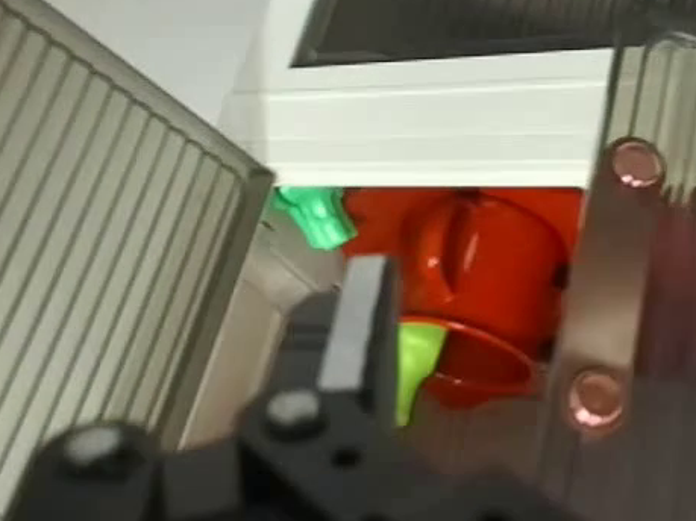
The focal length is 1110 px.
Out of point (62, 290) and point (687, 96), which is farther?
point (62, 290)

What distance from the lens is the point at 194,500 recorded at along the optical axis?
11.3 centimetres

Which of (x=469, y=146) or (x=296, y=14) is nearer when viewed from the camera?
(x=469, y=146)

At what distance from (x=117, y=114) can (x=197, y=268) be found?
0.083m

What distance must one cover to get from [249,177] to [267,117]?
0.033m

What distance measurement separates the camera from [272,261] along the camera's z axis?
633 mm

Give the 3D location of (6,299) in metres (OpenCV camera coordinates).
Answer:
(-0.137, 0.015, 0.478)

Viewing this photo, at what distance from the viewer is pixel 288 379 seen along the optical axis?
0.128 m

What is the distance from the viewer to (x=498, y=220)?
1.897 feet

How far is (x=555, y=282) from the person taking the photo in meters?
0.599

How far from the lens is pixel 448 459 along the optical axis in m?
0.750

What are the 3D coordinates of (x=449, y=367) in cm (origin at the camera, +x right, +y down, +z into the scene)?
(5.7, 5.9, 62.0)

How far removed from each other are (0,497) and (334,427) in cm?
38.7

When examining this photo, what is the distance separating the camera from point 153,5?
4.147ft

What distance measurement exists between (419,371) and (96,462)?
482 mm

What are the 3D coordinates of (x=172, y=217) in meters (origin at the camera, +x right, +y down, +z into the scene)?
(-0.081, -0.021, 0.535)

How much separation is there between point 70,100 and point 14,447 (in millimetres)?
147

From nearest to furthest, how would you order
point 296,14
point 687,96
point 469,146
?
point 687,96, point 469,146, point 296,14

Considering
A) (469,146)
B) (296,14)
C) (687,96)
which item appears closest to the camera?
(687,96)

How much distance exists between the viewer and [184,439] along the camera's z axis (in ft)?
1.753

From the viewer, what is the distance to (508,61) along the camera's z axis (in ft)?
1.637

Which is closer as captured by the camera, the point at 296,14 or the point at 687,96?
the point at 687,96

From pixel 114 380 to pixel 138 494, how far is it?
41.9 centimetres
